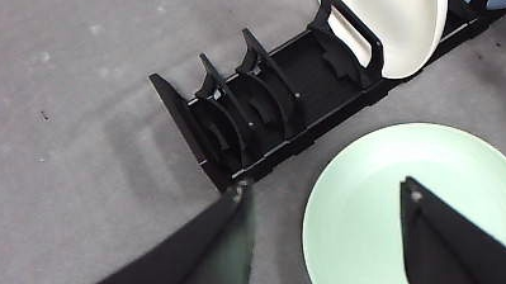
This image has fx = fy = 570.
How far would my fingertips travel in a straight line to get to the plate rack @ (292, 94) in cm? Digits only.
40
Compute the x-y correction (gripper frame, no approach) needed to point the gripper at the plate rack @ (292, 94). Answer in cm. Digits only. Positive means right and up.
[-3, -12]
